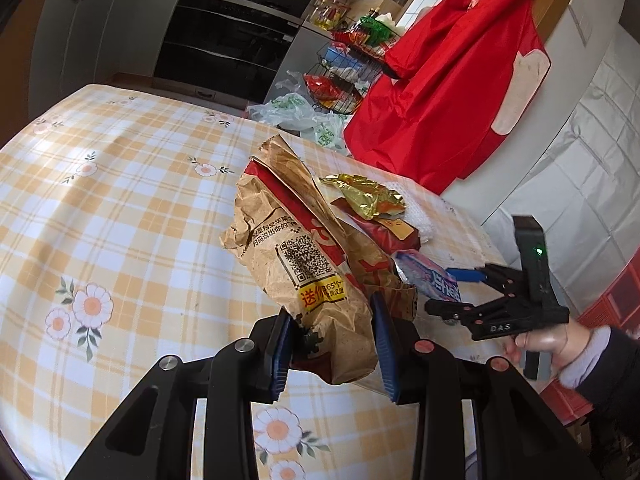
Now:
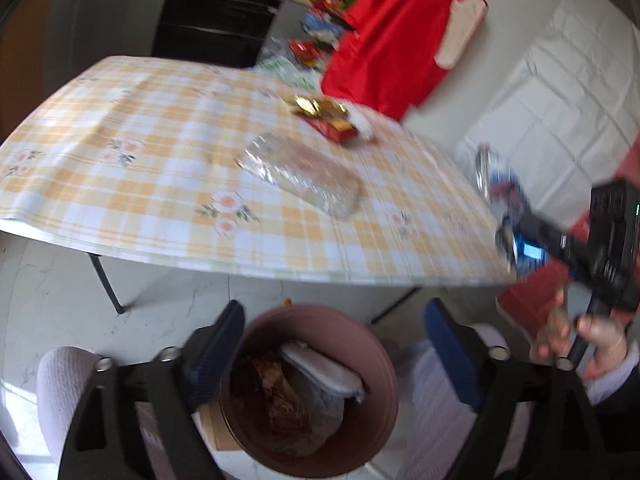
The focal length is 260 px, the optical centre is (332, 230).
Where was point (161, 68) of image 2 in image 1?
[149, 113]
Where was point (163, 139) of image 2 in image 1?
[146, 287]
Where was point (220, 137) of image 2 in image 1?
[241, 279]
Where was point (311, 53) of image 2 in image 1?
[329, 92]
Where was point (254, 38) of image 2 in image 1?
[266, 67]
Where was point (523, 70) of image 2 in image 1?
[566, 133]
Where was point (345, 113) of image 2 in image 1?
[403, 207]
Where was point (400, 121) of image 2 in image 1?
[441, 195]
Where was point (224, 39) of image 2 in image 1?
[233, 66]
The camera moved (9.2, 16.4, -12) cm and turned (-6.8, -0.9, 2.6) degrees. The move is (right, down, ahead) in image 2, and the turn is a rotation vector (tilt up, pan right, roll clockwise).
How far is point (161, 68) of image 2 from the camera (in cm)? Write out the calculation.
Same point in image 1: (149, 113)
Lens distortion: too large to triangulate
Depth ≈ 42.7 cm
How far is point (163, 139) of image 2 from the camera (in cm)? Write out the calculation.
Same point in image 1: (146, 287)
Lens distortion: too large to triangulate
Depth ≈ 29.6 cm
